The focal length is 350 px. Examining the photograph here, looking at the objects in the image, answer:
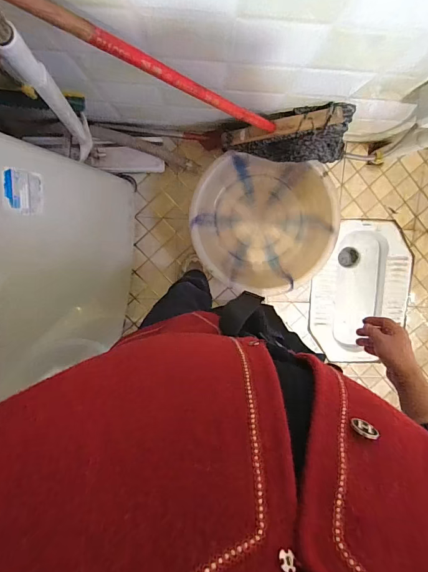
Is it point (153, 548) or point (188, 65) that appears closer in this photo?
point (153, 548)

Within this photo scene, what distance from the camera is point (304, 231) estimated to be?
1.260 metres

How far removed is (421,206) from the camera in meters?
1.265

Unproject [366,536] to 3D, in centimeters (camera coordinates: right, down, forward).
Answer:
(7.8, 12.6, 18.0)

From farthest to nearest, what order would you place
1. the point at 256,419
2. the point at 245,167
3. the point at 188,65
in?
1. the point at 245,167
2. the point at 188,65
3. the point at 256,419

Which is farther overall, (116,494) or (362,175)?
(362,175)

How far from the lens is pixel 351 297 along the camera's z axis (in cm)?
142.3

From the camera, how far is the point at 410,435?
23.4 centimetres

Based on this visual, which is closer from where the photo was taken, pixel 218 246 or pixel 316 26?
pixel 316 26

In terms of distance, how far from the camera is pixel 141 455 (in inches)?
7.27

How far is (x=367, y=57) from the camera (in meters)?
0.602

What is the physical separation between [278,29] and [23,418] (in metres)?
0.626

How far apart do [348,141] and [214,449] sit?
4.081 feet

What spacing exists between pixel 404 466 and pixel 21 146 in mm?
670

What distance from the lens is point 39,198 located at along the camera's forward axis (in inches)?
19.93

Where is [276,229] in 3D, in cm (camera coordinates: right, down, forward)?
(22.9, -21.0, 127.0)

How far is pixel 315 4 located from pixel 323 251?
80.3 centimetres

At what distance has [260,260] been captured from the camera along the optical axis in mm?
1294

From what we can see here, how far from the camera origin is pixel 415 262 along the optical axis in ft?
4.295

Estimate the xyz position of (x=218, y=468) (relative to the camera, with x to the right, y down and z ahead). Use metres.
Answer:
(0.003, 0.094, 0.185)

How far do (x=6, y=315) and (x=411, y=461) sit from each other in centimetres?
71.6

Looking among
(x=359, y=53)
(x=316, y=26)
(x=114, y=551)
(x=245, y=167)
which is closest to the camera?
(x=114, y=551)

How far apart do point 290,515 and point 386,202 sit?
4.311 feet
